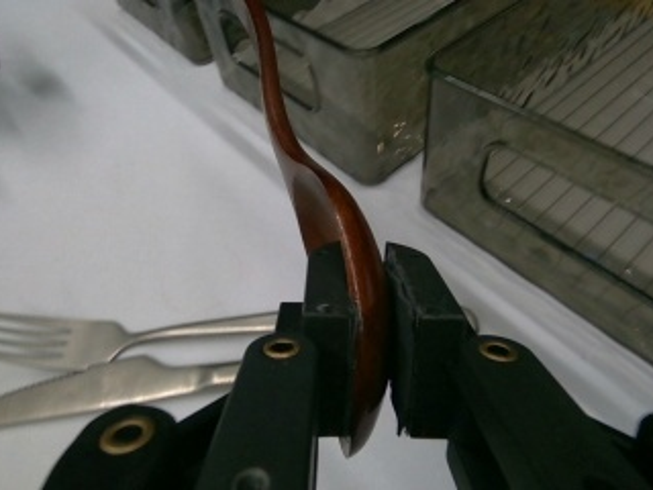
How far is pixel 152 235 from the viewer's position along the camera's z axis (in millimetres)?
231

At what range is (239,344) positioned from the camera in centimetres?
18.7

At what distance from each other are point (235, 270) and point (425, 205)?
9.7 centimetres

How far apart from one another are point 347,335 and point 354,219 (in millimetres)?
31

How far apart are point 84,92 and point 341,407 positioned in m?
0.337

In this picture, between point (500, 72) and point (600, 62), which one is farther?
point (600, 62)

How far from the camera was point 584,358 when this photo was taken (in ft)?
0.556

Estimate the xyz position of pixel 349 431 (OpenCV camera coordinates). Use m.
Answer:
(0.004, 0.033, 0.079)

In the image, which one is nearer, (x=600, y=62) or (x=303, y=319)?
(x=303, y=319)

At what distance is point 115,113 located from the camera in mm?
303

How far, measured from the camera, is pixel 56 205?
0.254m

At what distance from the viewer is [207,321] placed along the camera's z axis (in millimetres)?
194

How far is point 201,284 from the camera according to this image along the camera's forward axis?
0.208 metres

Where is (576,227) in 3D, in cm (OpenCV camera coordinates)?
(11.4, -0.8, 20.3)

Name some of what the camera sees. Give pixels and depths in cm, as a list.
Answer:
- metal fork (94, 337): 19.6 cm
- serrated knife (80, 395): 18.0 cm
- reddish-brown wooden spoon (323, 194): 10.9 cm

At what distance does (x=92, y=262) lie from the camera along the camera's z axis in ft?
0.737

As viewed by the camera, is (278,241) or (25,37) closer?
(278,241)

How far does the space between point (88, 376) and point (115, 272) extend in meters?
0.055
